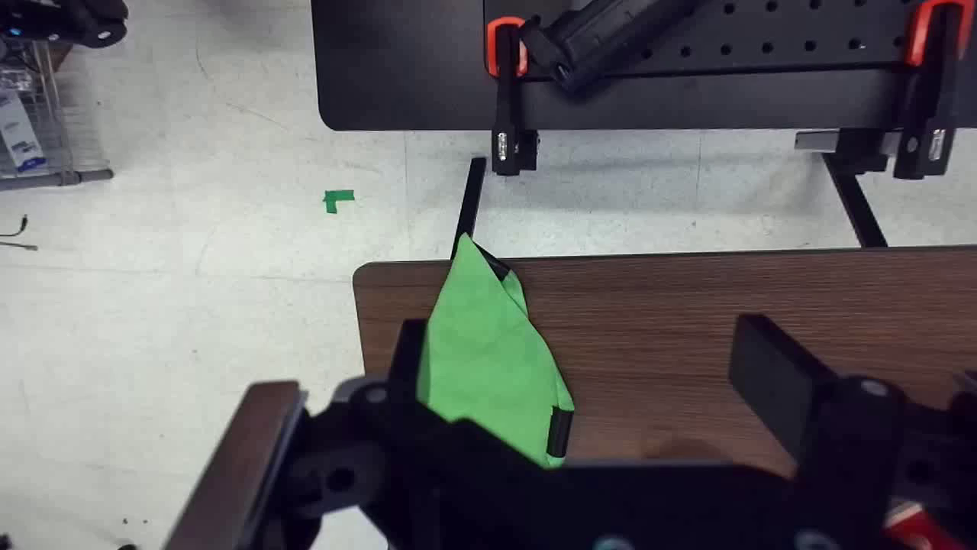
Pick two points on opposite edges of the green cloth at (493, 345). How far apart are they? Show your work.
Actual size ≈ 13.1 cm
Opposite edges: (428, 321), (558, 370)
Size in pixels = √((558 - 428)² + (370 - 321)²) = 139 px
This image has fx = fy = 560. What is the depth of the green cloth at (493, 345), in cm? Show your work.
Distance from the camera = focal length · actual size / size in pixels = 560 · 13.1 / 139 = 52.8 cm
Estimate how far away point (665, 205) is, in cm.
111.3
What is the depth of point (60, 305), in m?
1.522
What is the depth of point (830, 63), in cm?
41.1
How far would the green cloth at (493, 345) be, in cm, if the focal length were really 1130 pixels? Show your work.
Distance from the camera = focal length · actual size / size in pixels = 1130 · 13.1 / 139 = 106.5 cm
